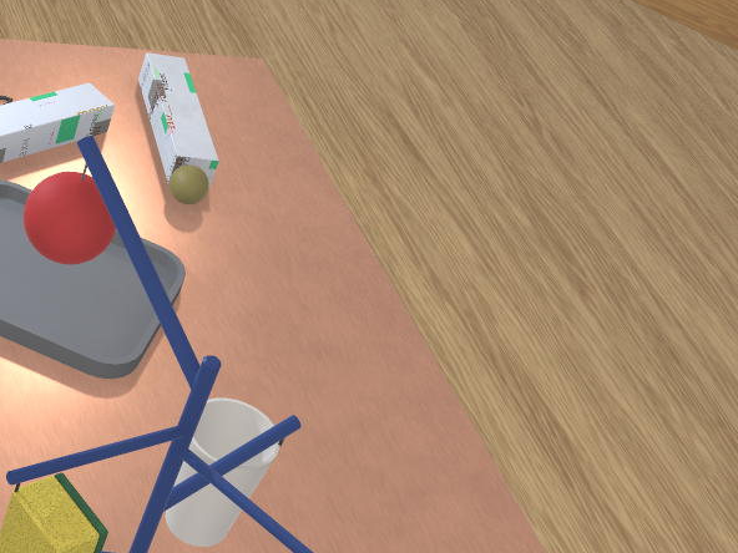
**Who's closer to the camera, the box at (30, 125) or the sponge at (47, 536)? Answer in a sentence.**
The sponge is nearer the lens.

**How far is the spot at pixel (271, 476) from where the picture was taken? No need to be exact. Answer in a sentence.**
I'd say 1.4 m.

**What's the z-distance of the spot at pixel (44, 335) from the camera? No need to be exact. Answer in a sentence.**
It's 1.4 m away.

